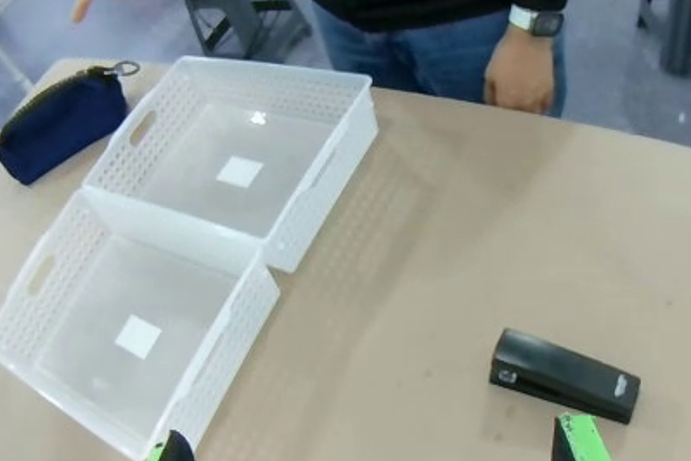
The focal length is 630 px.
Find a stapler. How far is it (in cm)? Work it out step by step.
Location: (567, 375)
Edges: (495, 354), (637, 399)
Size in the image = sqrt((637 - 495)**2 + (399 - 354)**2) = 149 px
Real size ~ 11.2 cm
Depth = focal length * real size / size in the image = 630 * 11.2 / 149 = 47.4 cm
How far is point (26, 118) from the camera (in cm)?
72.1
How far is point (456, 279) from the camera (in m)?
0.562
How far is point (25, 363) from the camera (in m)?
0.581
